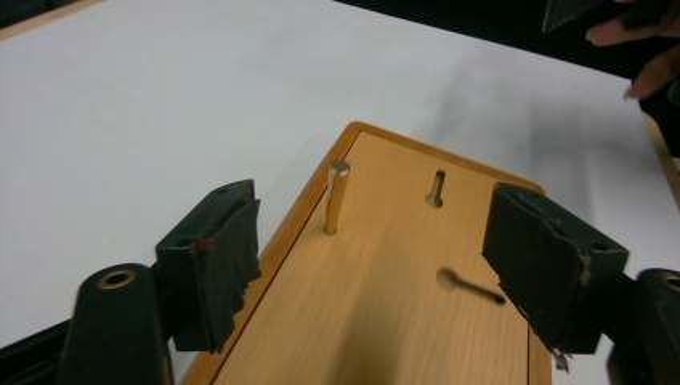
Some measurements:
Point to the peg. It may not be in the frame, in which case answer skip.
Answer:
(335, 196)
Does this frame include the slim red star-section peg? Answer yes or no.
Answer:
no
the depth at pixel (329, 24) (cm)?
Answer:
35.6 cm
Q: distance between pixel (95, 93) and pixel (37, 193) (cm)?
Answer:
9.1 cm
